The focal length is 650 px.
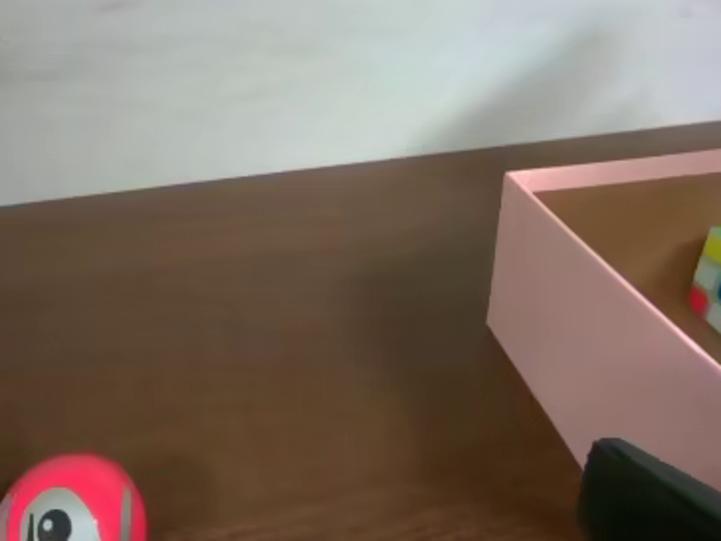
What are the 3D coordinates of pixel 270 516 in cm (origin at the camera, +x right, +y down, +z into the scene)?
(-4.1, 11.0, 29.0)

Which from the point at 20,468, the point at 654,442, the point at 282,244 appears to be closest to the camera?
the point at 654,442

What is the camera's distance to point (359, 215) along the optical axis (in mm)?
541

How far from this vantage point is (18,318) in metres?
0.42

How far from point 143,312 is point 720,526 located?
1.301ft

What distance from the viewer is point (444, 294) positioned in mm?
440

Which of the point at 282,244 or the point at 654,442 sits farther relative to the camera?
the point at 282,244

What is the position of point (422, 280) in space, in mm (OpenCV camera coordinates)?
(42, 6, 455)

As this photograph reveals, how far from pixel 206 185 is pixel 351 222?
161 mm

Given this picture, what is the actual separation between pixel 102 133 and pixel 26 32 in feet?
0.34

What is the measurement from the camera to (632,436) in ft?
0.89

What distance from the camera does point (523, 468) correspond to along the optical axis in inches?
12.43

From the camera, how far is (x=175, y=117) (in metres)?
0.58

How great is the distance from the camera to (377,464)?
317mm

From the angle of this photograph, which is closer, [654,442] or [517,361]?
[654,442]

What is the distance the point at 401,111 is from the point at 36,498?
498mm

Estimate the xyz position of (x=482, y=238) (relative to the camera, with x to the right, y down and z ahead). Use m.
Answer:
(0.091, -0.025, 0.504)

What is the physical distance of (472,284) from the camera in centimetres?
45.0

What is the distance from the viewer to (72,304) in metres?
0.43

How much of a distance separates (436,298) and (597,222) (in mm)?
111

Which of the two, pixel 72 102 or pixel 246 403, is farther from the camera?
pixel 72 102

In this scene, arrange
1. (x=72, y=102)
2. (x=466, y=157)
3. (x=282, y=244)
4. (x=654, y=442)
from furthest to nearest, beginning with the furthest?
(x=466, y=157), (x=72, y=102), (x=282, y=244), (x=654, y=442)

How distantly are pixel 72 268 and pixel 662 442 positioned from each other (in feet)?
1.32
